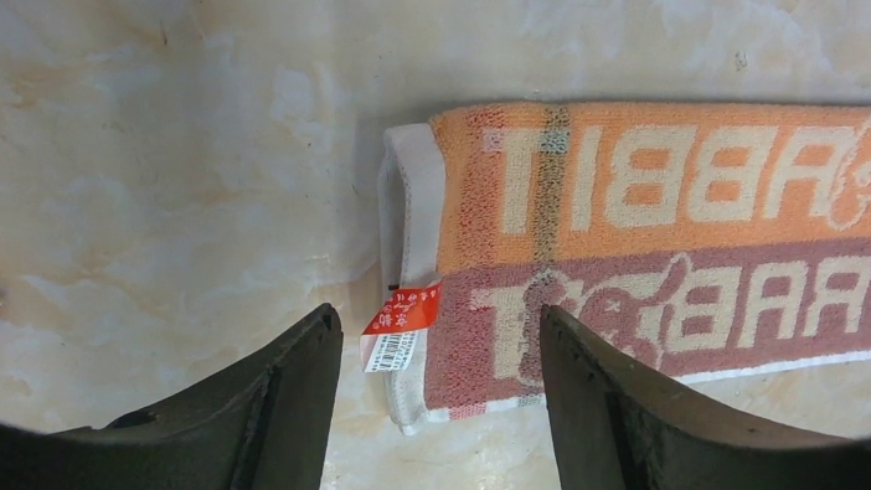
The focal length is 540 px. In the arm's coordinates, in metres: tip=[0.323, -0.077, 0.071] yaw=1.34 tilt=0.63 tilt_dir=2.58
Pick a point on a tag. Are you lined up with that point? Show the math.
Tag: at (396, 331)
Going straight down, the gripper lands at: (411, 271)
Offset right in the picture ~ -0.007 m
Offset up in the picture ~ -0.019 m
Picture right, in the arm's axes = (cos(yaw), sin(yaw)) = (cos(1.34), sin(1.34)) = (0.229, 0.973)
Picture up, in the arm's axes = (-sin(yaw), cos(yaw)) = (-0.973, 0.229)
Move = offset right * picture right + offset up * picture up = -0.007 * (0.229, 0.973) + (-0.019) * (-0.973, 0.229) = (0.017, -0.011) m
Goal = tip + move = (0.323, -0.077) + (0.017, -0.011) = (0.340, -0.088) m
Length of the move = sqrt(0.017**2 + (-0.011)**2) = 0.02025 m
Lined up (within 0.02 m)? 0.02025 >= 0.02, so no
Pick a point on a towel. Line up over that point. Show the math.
Towel: at (731, 228)
Going straight down, the gripper lands at: (411, 271)
Offset right in the picture ~ 0.148 m
Offset up in the picture ~ 0.004 m
Picture right, in the arm's axes = (cos(yaw), sin(yaw)) = (cos(1.34), sin(1.34)) = (0.229, 0.973)
Picture up, in the arm's axes = (-sin(yaw), cos(yaw)) = (-0.973, 0.229)
Move = offset right * picture right + offset up * picture up = 0.148 * (0.229, 0.973) + 0.004 * (-0.973, 0.229) = (0.030, 0.145) m
Goal = tip + move = (0.323, -0.077) + (0.030, 0.145) = (0.353, 0.068) m
Length of the move = sqrt(0.030**2 + 0.145**2) = 0.148 m
Already lined up (within 0.02 m)? 0.148 >= 0.02, so no
